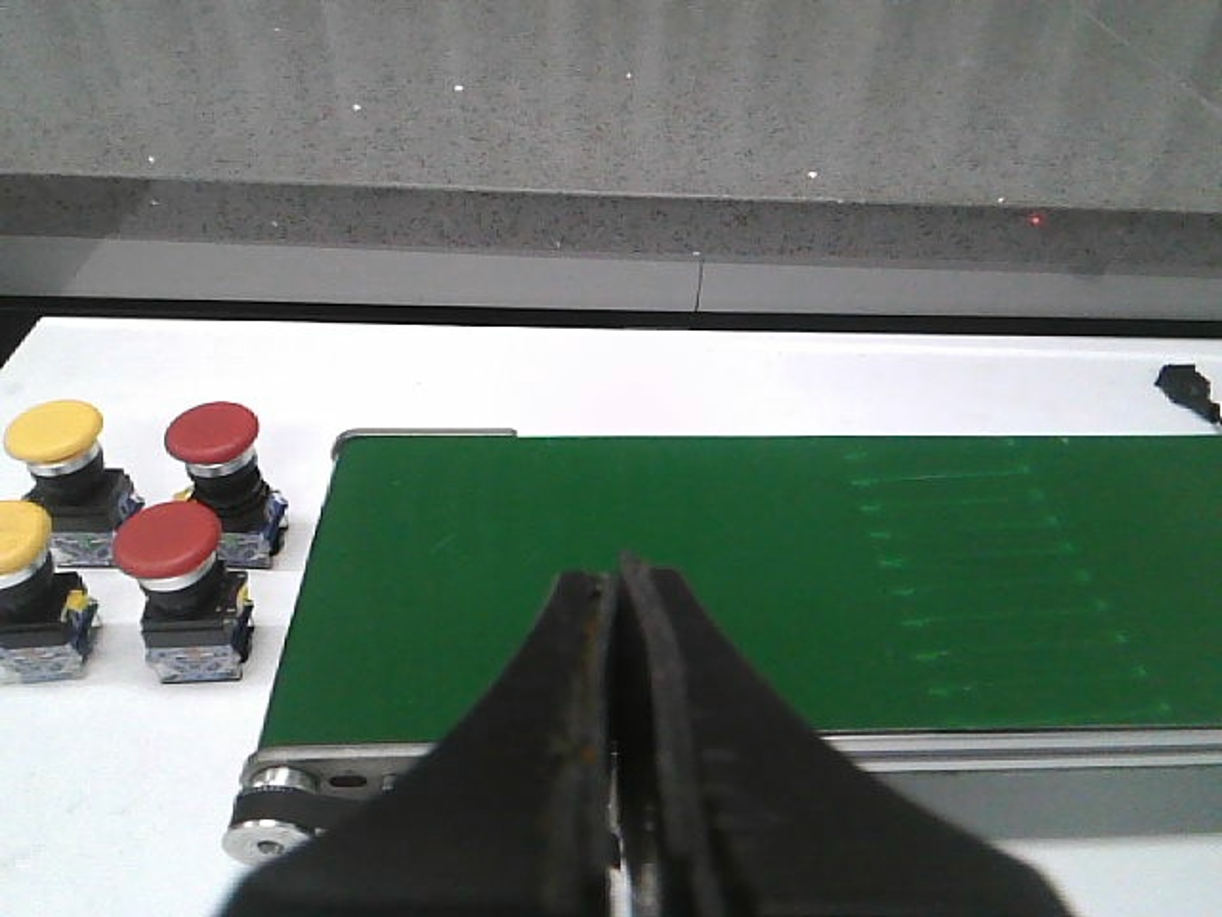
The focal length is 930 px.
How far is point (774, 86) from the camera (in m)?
0.680
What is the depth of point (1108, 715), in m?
0.319
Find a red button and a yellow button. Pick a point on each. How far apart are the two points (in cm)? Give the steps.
Red button: pixel (210, 434), depth ~ 40.2 cm
Yellow button: pixel (52, 430), depth ~ 39.9 cm
Difference in the image plane ~ 6.5 cm
Depth difference = 40.2 - 39.9 = 0.3 cm
Straight-line distance = sqrt(difference in the image plane**2 + depth difference**2) = sqrt(6.5**2 + 0.3**2) = 6.5 cm
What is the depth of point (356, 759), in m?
0.296
